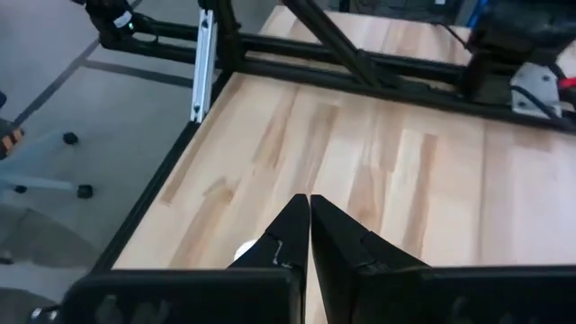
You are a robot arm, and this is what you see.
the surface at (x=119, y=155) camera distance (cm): 151
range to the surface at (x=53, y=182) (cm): 140
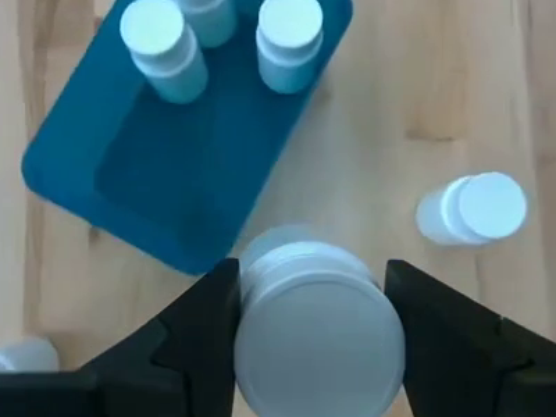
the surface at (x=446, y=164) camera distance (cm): 33
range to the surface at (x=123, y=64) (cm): 28
